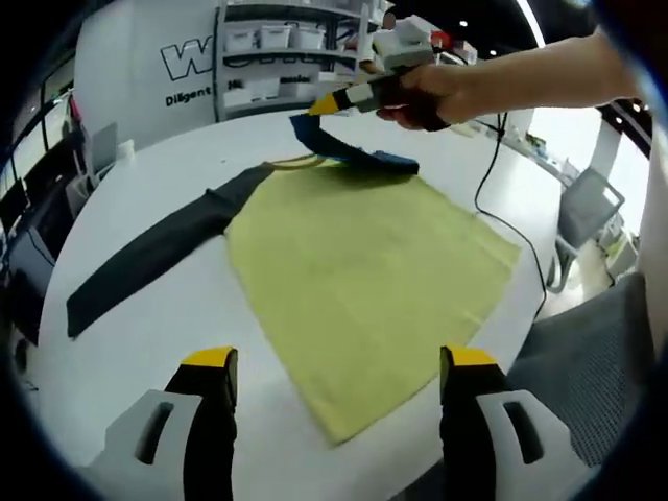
The camera's distance to the brown-edged collar near (294,161) comes out to 422 millimeters.
Given the spot at (419,150) and the spot at (306,409), the farther one from the lens is the spot at (419,150).
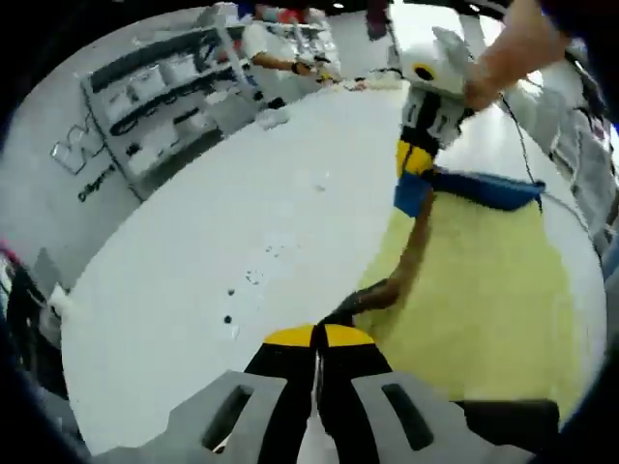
The camera's distance to the yellow template near (484,300) comes out to 140 millimeters.
Given the white table near (242,222) and the garment near (411,256), the farther one from the lens is the white table.
